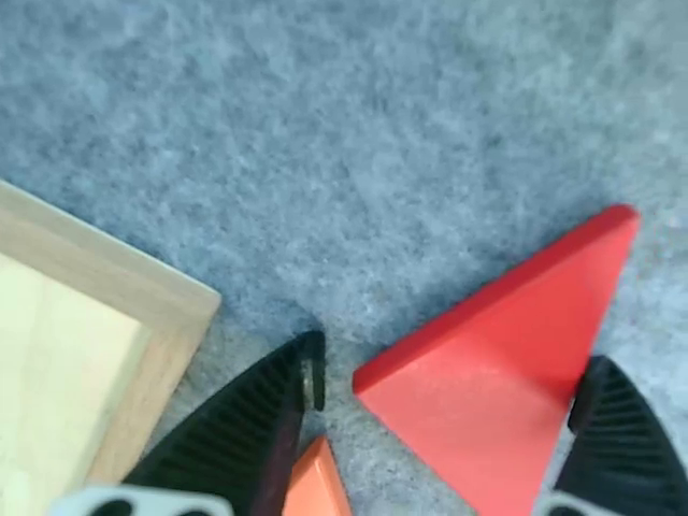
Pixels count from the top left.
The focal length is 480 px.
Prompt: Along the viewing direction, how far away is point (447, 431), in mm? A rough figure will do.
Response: 112 millimeters

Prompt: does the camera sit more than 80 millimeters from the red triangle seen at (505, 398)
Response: Yes

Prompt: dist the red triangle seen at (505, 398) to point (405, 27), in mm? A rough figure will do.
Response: 78 millimeters

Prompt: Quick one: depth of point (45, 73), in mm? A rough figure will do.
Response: 90 millimeters

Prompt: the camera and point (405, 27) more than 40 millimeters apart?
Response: Yes

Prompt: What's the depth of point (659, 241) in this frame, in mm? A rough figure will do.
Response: 98 millimeters

